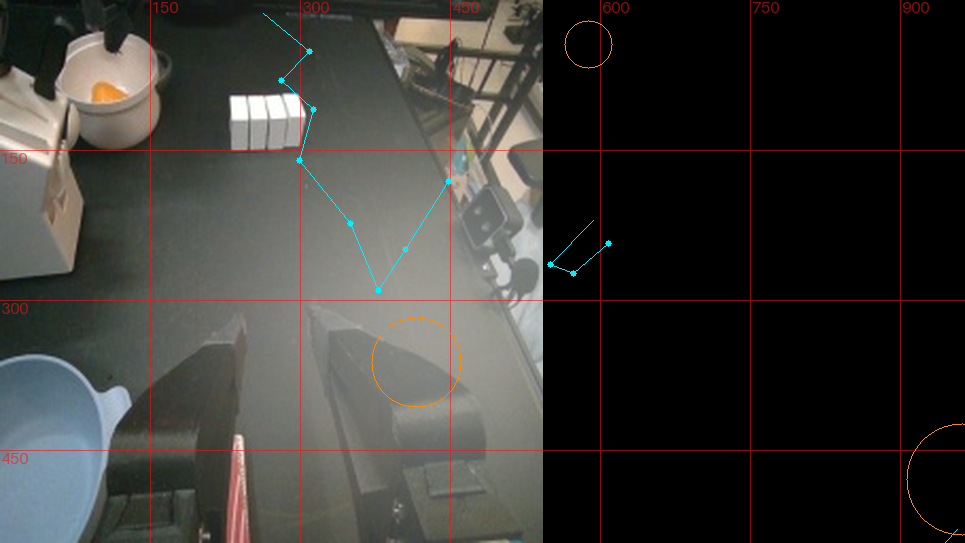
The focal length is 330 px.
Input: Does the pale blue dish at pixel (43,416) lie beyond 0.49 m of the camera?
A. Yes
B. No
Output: B.
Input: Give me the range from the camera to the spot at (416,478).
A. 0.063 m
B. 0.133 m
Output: A.
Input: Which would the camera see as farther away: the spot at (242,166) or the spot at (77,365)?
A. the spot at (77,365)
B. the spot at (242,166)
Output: B.
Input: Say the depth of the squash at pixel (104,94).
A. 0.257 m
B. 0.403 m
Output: B.
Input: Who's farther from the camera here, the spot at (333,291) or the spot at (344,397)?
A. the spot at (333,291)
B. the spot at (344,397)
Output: A.
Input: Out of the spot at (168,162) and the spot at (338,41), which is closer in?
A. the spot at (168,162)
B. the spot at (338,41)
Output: A.
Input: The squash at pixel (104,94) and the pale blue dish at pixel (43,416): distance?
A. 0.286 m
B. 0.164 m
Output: A.
